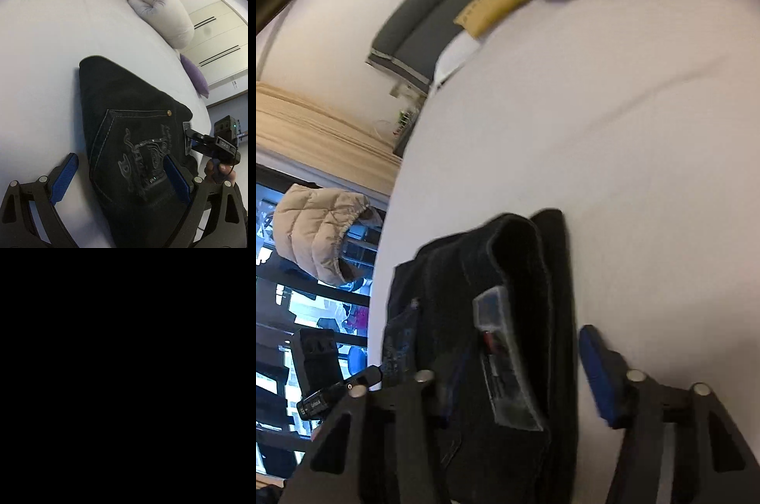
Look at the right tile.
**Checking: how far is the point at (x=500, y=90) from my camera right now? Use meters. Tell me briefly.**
From the viewpoint of this photo, the point at (x=500, y=90) is 0.365 meters away.

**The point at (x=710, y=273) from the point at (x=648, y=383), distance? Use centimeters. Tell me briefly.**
The estimated distance from the point at (x=648, y=383) to the point at (x=710, y=273) is 5.8 centimeters.

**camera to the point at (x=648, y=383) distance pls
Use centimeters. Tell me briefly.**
The camera is separated from the point at (x=648, y=383) by 6.1 centimeters.

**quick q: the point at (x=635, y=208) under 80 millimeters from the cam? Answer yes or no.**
No.

